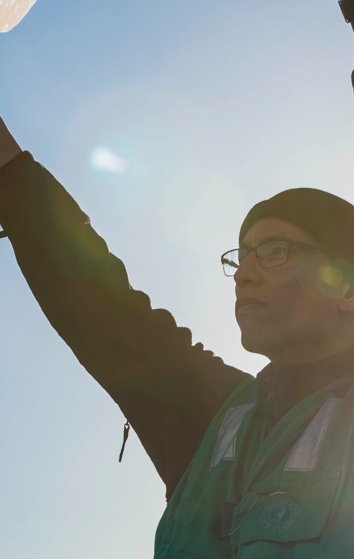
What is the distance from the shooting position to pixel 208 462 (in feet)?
6.64

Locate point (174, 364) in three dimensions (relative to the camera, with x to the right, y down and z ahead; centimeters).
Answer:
(-1, 27, 245)

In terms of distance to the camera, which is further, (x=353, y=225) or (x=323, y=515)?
(x=353, y=225)

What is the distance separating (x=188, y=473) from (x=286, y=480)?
407 millimetres

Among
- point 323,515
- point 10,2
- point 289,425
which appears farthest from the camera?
point 10,2

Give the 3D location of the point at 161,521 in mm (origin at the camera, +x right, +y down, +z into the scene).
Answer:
(-39, 630, 2001)

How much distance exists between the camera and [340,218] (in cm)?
242

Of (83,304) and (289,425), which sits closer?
(289,425)

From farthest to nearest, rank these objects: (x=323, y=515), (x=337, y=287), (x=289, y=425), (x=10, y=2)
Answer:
(x=10, y=2) → (x=337, y=287) → (x=289, y=425) → (x=323, y=515)

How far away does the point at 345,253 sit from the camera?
235 centimetres

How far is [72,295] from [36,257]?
17cm

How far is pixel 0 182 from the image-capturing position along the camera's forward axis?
248 centimetres

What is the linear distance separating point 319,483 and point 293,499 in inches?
2.6

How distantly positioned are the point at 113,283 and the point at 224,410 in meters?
0.56

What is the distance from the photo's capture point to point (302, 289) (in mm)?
2243

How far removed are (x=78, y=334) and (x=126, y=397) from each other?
0.81 ft

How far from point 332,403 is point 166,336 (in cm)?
75

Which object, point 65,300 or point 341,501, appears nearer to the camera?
point 341,501

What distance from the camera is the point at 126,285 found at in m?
2.50

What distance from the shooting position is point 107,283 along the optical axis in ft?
8.07

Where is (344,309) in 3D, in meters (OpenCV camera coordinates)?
(0.51, 0.09, 2.27)

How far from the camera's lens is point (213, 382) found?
2476 mm

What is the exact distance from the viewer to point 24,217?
244 centimetres
